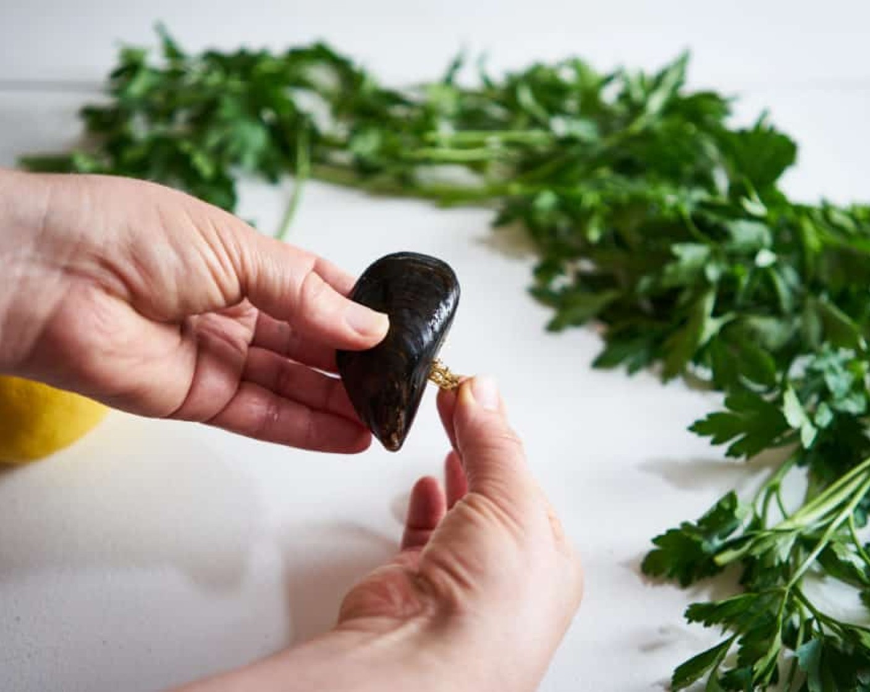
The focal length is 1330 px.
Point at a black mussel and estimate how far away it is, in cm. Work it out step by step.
Position in the image: (405, 341)
Edge pixels: (377, 437), (420, 254)
Size in the image = sqrt((420 - 377)^2 + (437 - 254)^2) = 188 px
Actual size: about 6.6 cm
Distance = focal length * actual size / size in the image = 1330 * 6.6 / 188 = 46.7 cm
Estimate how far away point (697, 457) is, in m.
0.56
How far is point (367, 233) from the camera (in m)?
0.63
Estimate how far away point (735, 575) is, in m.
0.51
